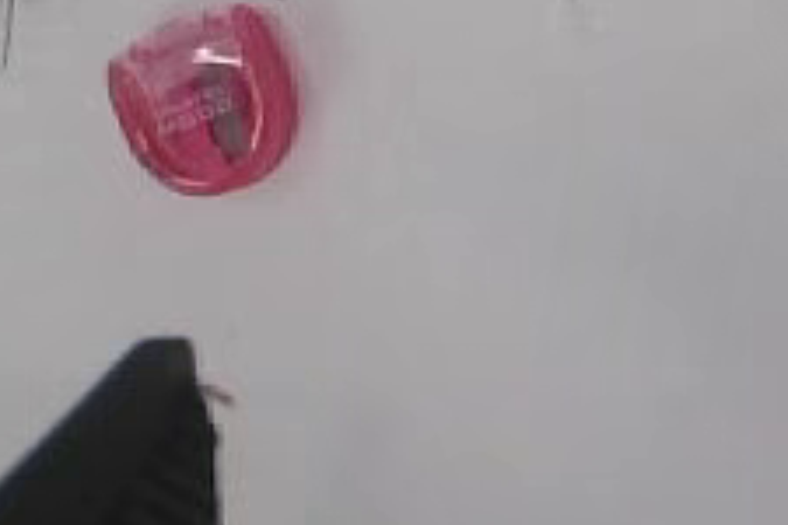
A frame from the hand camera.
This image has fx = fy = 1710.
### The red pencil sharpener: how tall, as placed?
0.7 in.

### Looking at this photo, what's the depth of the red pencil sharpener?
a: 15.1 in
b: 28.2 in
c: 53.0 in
a

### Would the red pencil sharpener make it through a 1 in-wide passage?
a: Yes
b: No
b

